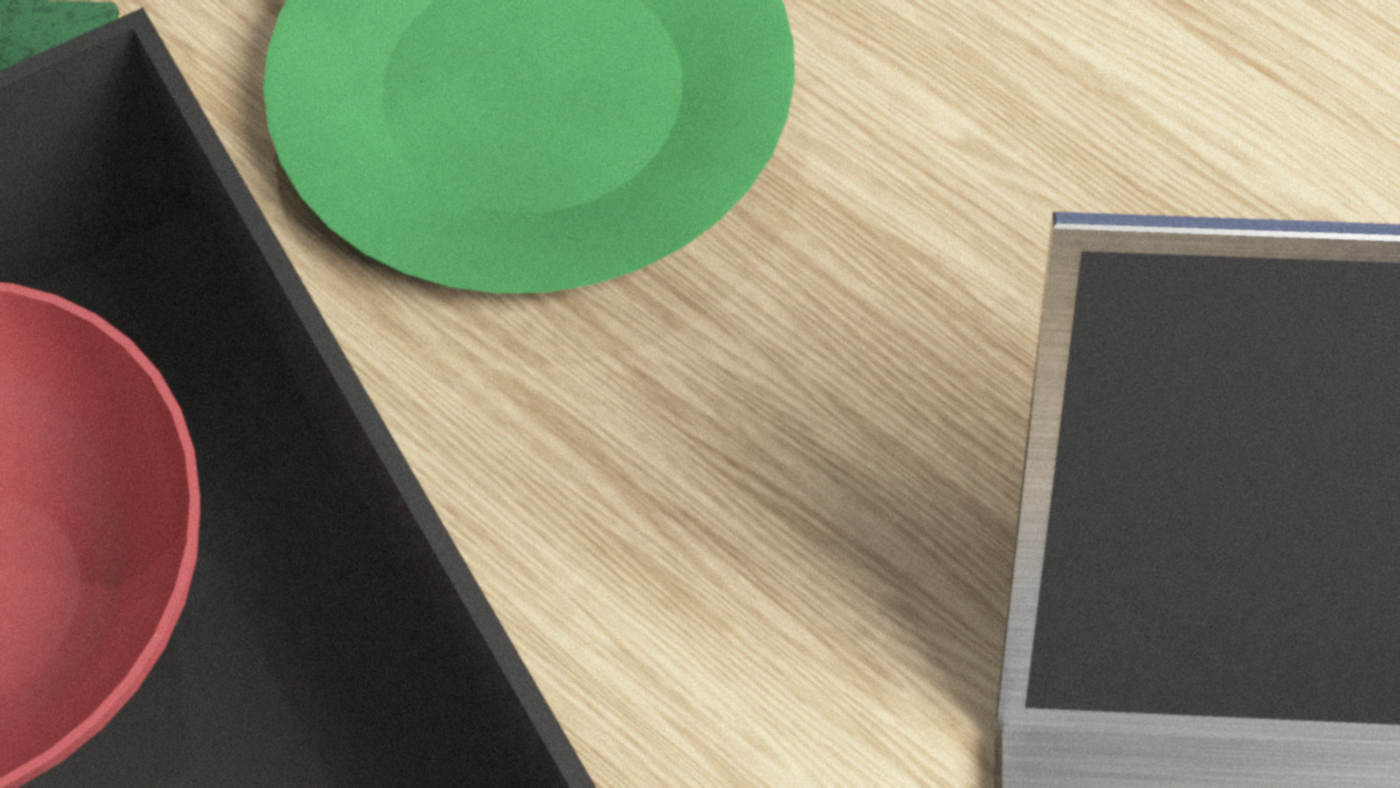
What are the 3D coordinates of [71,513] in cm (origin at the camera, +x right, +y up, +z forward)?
(-21.4, -4.1, 85.7)

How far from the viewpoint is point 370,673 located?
2.973 ft

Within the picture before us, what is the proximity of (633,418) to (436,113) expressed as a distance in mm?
162

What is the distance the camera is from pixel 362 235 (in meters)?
0.979

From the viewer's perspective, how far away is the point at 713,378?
0.965 m

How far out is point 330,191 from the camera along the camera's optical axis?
992 mm

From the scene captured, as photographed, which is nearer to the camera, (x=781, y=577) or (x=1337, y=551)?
(x=1337, y=551)

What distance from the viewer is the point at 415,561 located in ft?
2.852

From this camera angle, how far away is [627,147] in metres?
1.013

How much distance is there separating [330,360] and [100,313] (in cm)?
18.6

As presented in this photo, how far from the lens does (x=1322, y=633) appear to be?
0.842 meters

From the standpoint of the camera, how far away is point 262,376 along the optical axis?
96.7cm

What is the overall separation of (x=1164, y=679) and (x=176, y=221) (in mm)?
427

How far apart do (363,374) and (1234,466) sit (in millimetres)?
347

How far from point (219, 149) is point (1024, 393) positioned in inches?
12.36

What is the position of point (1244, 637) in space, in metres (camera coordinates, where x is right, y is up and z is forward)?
(0.183, -0.082, 0.846)

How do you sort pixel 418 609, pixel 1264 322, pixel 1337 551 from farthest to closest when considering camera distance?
pixel 418 609, pixel 1337 551, pixel 1264 322

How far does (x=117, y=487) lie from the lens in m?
0.851

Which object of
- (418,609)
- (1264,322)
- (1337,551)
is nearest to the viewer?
(1264,322)

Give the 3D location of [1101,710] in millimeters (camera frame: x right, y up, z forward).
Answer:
(139, -110, 874)

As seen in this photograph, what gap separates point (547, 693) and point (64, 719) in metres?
0.176

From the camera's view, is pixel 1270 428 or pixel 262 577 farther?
pixel 262 577
